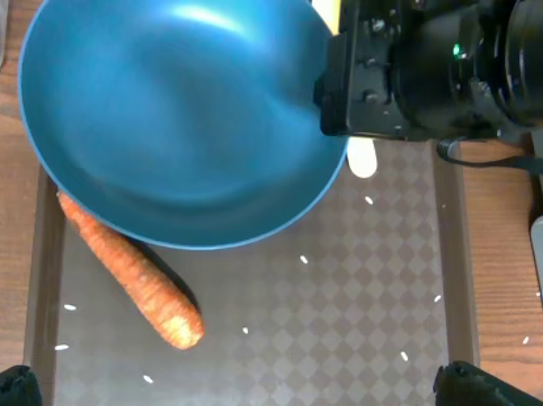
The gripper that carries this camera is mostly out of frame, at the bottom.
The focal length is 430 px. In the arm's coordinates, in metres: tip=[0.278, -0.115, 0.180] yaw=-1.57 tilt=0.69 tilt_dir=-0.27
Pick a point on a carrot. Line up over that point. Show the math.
Carrot: at (169, 312)
Where the gripper would land: (173, 346)
Error right in the image ≈ -0.003 m
Error up in the image ≈ 0.020 m
Image right, in the arm's axes = (cos(yaw), sin(yaw)) = (cos(-1.57), sin(-1.57)) = (0.001, -1.000)
Image up, in the arm's axes = (-sin(yaw), cos(yaw)) = (1.000, 0.001)
Move = error right * image right + error up * image up = -0.003 * (0.001, -1.000) + 0.020 * (1.000, 0.001) = (0.020, 0.003) m
Goal = tip + move = (0.278, -0.115) + (0.020, 0.003) = (0.298, -0.112) m
Length of the move = sqrt(0.020^2 + 0.003^2) = 0.02022 m
Already lined up (within 0.02 m)? 0.02022 >= 0.02, so no
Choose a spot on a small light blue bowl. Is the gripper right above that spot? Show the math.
Small light blue bowl: at (172, 113)
Where the gripper would land: (173, 346)
Error right in the image ≈ -0.005 m
Error up in the image ≈ 0.157 m
Image right, in the arm's axes = (cos(yaw), sin(yaw)) = (cos(-1.57), sin(-1.57)) = (0.001, -1.000)
Image up, in the arm's axes = (-sin(yaw), cos(yaw)) = (1.000, 0.001)
Move = error right * image right + error up * image up = -0.005 * (0.001, -1.000) + 0.157 * (1.000, 0.001) = (0.157, 0.005) m
Goal = tip + move = (0.278, -0.115) + (0.157, 0.005) = (0.435, -0.110) m
Length of the move = sqrt(0.157^2 + 0.005^2) = 0.157 m
Lined up (within 0.02 m)? 0.157 >= 0.02, so no
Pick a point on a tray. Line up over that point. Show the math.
Tray: at (335, 303)
Where the gripper would land: (173, 346)
Error right in the image ≈ 0.114 m
Error up in the image ≈ 0.028 m
Image right, in the arm's axes = (cos(yaw), sin(yaw)) = (cos(-1.57), sin(-1.57)) = (0.001, -1.000)
Image up, in the arm's axes = (-sin(yaw), cos(yaw)) = (1.000, 0.001)
Move = error right * image right + error up * image up = 0.114 * (0.001, -1.000) + 0.028 * (1.000, 0.001) = (0.028, -0.114) m
Goal = tip + move = (0.278, -0.115) + (0.028, -0.114) = (0.306, -0.229) m
Length of the move = sqrt(0.028^2 + (-0.114)^2) = 0.117 m
Already lined up (within 0.02 m)? 0.117 >= 0.02, so no
